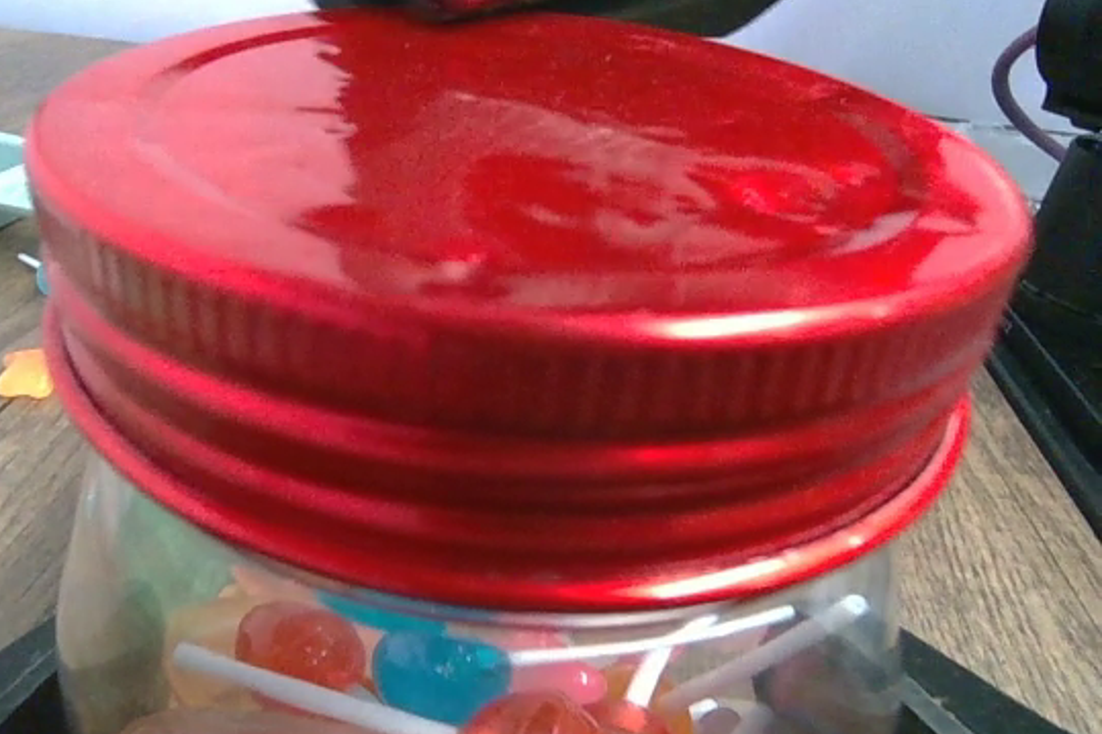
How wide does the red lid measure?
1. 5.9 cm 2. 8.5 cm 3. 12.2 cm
1.
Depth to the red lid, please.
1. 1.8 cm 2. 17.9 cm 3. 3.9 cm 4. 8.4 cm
3.
